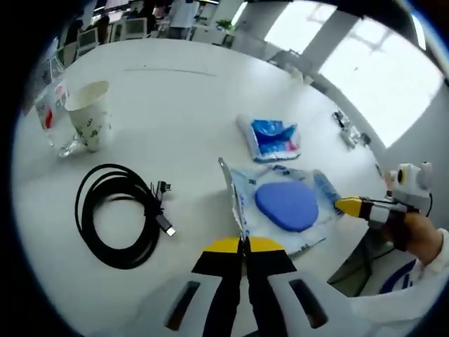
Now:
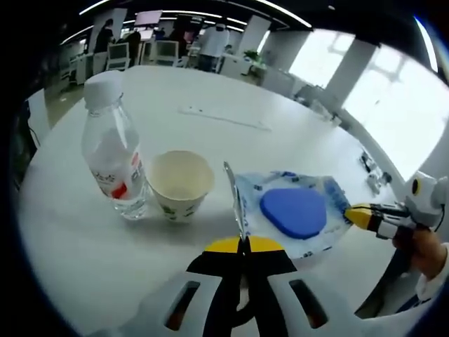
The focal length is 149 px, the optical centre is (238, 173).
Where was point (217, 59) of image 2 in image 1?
[188, 30]
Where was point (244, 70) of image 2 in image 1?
[218, 41]
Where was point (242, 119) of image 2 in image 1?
[185, 68]
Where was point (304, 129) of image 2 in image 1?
[261, 78]
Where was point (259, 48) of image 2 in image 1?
[235, 19]
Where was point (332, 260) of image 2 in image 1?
hidden
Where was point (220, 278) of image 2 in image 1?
on the gripper
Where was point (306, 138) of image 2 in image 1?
[262, 84]
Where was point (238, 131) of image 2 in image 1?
[176, 76]
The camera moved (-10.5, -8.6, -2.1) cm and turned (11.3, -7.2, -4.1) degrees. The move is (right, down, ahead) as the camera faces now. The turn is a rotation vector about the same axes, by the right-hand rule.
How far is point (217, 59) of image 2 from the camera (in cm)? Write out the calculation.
Same point in image 1: (188, 30)
Lens distortion: too large to triangulate
Estimated depth: about 204.2 cm
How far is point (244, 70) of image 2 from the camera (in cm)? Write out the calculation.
Same point in image 1: (218, 41)
Lens distortion: too large to triangulate
Estimated depth: about 251.0 cm
